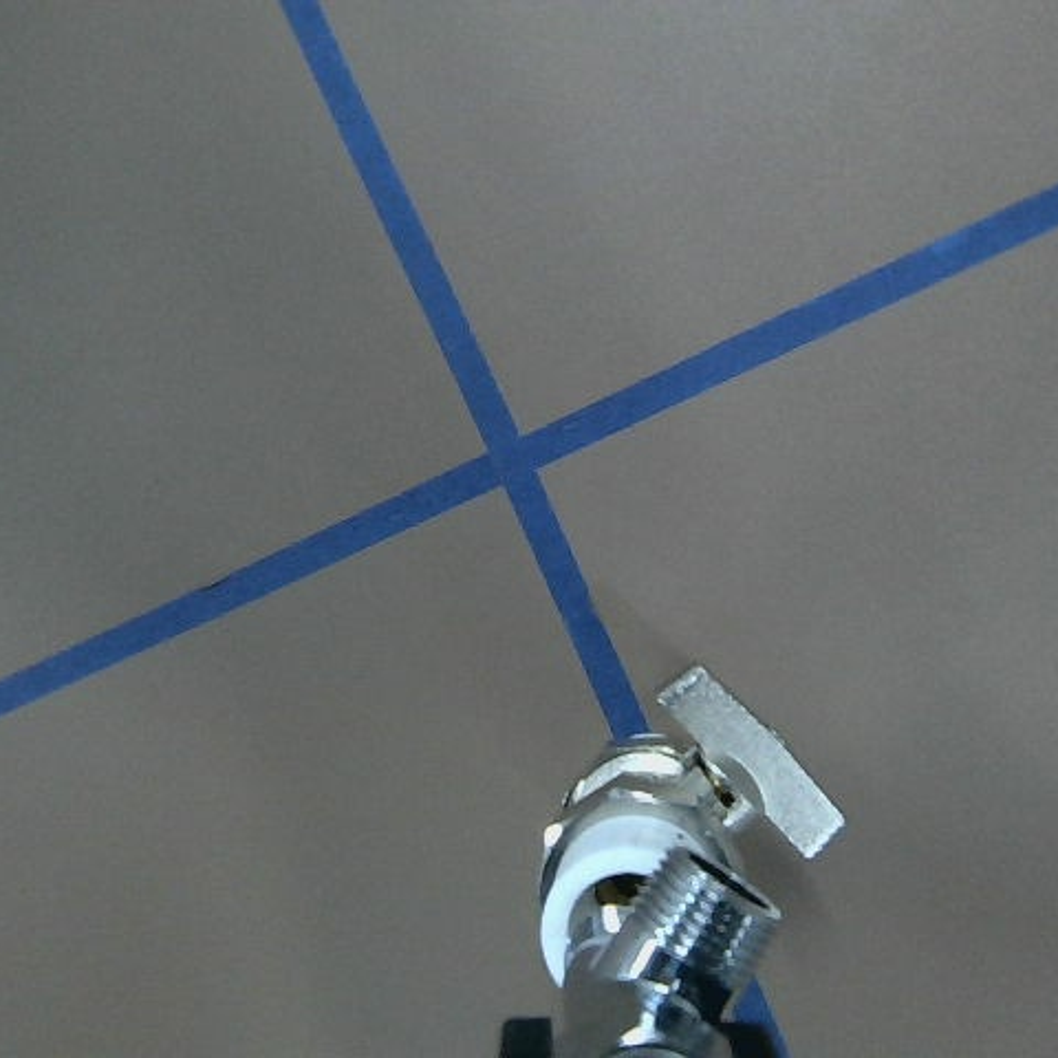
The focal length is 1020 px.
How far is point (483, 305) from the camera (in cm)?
28.5
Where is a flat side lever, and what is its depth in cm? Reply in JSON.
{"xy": [759, 761], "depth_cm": 22.4}
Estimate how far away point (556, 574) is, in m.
0.28
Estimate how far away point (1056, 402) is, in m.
0.26
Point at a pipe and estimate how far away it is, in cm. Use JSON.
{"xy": [691, 948], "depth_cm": 15.0}
